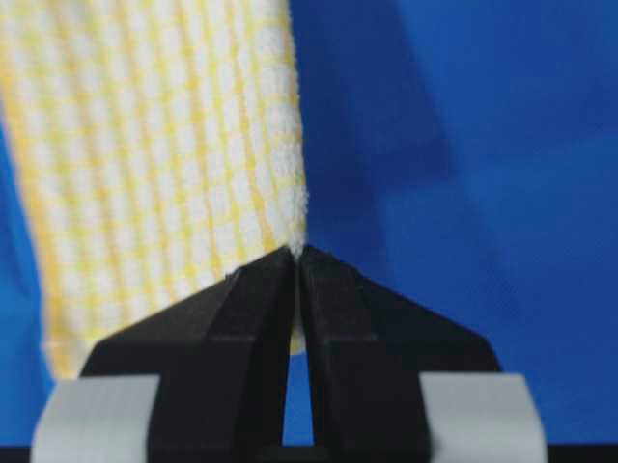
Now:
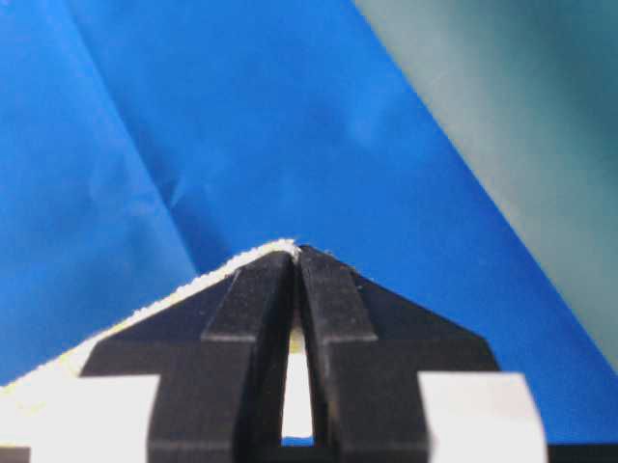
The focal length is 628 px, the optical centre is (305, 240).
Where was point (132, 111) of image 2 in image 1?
out of view
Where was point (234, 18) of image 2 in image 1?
out of view
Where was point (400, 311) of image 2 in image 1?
on the gripper
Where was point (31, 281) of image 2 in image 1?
out of view
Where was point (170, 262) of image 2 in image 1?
out of view
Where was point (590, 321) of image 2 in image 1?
out of view
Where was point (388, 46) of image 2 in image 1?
out of view
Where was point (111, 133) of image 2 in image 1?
out of view
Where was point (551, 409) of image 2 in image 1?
out of view
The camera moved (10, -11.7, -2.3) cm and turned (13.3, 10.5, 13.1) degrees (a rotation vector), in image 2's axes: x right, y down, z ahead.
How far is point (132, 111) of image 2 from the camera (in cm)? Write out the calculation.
Match in image 1: out of view, so can't triangulate
Depth: about 34.2 cm
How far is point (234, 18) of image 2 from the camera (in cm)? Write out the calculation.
Match in image 1: out of view, so can't triangulate
Depth: about 36.4 cm
